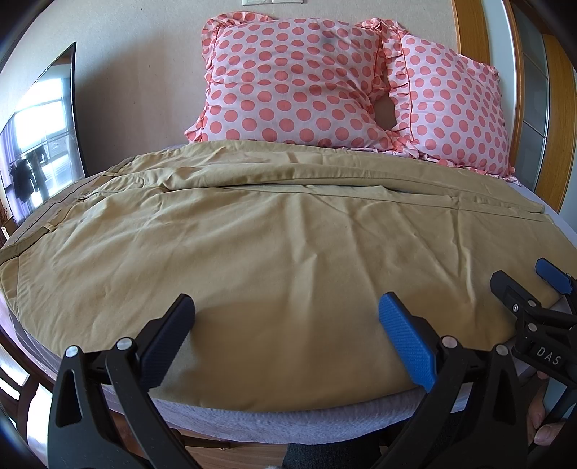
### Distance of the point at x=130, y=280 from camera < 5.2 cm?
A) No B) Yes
A

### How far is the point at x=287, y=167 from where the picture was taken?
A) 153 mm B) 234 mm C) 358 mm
B

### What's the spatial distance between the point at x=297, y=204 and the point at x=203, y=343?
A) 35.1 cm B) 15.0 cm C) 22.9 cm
B

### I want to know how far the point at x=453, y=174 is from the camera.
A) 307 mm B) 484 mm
A

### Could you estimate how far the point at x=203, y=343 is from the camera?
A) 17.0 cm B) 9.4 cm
B

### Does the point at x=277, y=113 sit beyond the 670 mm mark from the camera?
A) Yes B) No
B

